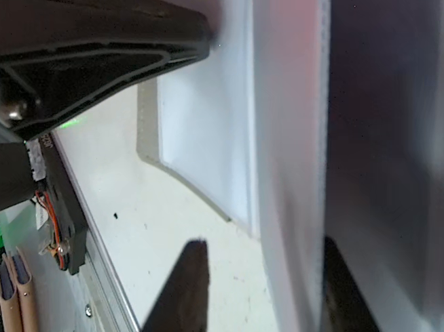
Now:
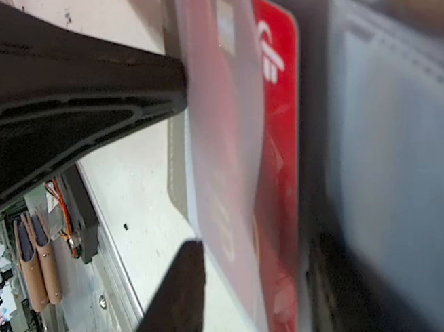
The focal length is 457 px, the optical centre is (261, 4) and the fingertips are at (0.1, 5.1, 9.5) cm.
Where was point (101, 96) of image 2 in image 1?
[135, 42]
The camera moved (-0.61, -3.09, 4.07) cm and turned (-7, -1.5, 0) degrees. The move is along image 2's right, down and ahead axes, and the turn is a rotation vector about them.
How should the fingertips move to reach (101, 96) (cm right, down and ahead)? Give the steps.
Same point in image 1: (135, 42)
Lens distortion: small
Without the rotation = (135, 42) rotated by (7, 1.5, 0) degrees = (148, -14)
Disparity in y = -14 − 96 = -110 px
Pixels from centre = -14 − 4 = -18 px
Depth = (focal length × move down − pixels from centre × move ahead) ÷ disparity = (457 × (-3.09) − (-18) × 4.07) ÷ (-110) = (-1412.13 − (-73.26)) ÷ (-110) = -1338.87 ÷ (-110) = 12.2 cm
Right of the camera ≈ -4.3 cm
Down from the camera ≈ 2.3 cm
From the fingertips = (right, down, depth) − fingertips = (-4.3, 2.3, 12.2) − (0.1, 5.1, 9.5) = (-4.4, -2.8, 2.7) cm
Is that point where the fingertips would close? no
